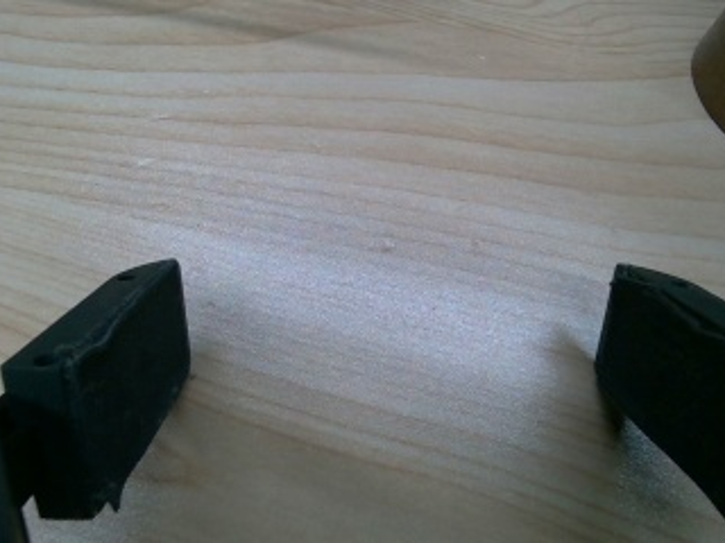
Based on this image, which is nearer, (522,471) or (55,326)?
(55,326)

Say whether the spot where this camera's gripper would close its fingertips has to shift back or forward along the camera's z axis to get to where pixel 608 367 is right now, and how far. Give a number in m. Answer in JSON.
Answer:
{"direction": "back", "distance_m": 0.019}

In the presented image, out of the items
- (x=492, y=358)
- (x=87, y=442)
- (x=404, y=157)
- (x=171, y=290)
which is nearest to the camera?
(x=87, y=442)

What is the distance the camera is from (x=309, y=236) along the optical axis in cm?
11.4

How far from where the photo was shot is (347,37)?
144 millimetres

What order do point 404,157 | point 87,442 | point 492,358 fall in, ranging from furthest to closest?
point 404,157, point 492,358, point 87,442

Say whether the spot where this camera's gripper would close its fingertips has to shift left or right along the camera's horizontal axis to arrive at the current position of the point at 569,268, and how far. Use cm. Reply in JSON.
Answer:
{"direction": "right", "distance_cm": 4.0}

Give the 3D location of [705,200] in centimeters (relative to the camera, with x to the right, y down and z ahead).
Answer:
(8.3, -1.7, 12.0)

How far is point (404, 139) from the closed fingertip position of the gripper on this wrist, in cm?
4.3

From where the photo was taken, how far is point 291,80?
0.136m

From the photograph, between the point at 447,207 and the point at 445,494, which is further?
the point at 447,207

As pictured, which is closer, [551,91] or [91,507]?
[91,507]

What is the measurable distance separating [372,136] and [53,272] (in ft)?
0.271

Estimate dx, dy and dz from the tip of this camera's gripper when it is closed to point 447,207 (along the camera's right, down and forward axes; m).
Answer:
(0.014, -0.022, 0.006)

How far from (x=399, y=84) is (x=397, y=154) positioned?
2.5 centimetres

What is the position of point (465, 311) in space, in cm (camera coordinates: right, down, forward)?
(2.2, 0.8, 10.6)

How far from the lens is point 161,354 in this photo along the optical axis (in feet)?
0.249

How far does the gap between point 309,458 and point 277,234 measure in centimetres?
5.0

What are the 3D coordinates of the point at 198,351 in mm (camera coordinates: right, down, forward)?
(-34, 17, 102)

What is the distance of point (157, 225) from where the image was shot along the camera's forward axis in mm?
115

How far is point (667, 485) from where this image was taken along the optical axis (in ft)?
0.301

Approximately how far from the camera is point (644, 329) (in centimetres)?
7.8

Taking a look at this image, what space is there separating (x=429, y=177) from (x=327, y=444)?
6.7cm

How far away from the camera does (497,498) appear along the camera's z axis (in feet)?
0.296

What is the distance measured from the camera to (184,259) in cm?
11.1

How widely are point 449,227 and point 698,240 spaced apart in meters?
0.058

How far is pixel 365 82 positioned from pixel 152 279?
8.8cm
